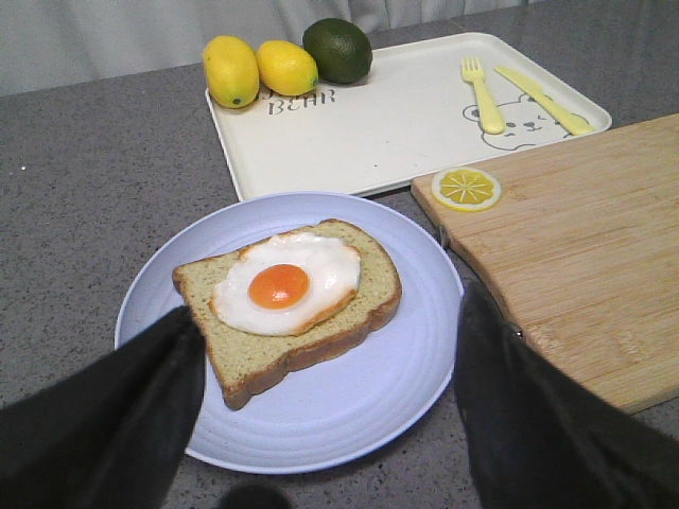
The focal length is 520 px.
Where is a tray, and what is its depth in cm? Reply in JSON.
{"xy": [359, 138], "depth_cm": 53.4}
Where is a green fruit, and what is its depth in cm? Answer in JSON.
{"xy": [337, 45], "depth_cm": 58.1}
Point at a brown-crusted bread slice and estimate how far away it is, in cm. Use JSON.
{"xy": [250, 363], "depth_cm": 31.5}
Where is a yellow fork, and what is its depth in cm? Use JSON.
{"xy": [472, 71], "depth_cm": 61.8}
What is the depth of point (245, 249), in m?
0.38
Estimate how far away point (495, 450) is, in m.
0.09
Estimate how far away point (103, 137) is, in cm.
56.3
